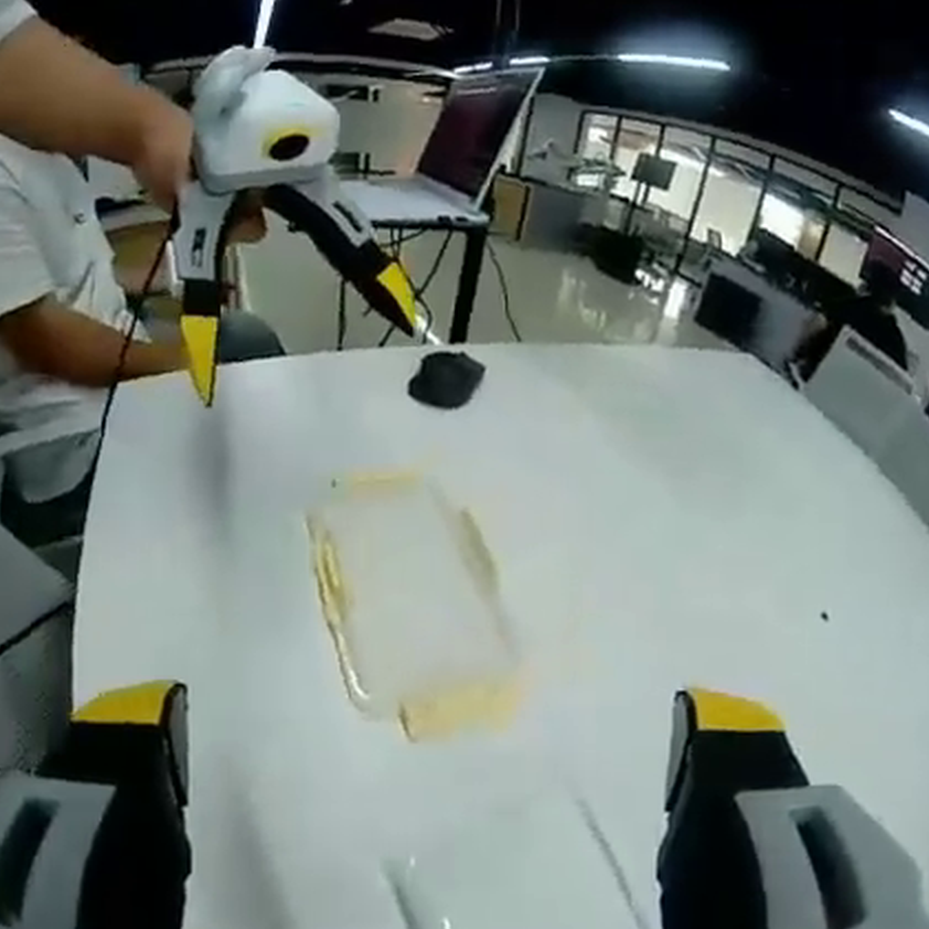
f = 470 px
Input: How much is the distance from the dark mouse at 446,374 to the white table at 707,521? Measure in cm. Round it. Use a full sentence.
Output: The distance from the dark mouse at 446,374 to the white table at 707,521 is 30 cm.
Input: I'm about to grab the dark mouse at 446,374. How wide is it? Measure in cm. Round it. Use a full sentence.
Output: The dark mouse at 446,374 has a width of 6 cm.
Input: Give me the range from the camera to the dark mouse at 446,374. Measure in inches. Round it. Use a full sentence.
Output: The camera sees the dark mouse at 446,374 at a depth of 18 in.
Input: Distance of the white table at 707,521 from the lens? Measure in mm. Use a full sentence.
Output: Seen from the camera, the white table at 707,521 lies at a depth of 392 mm.
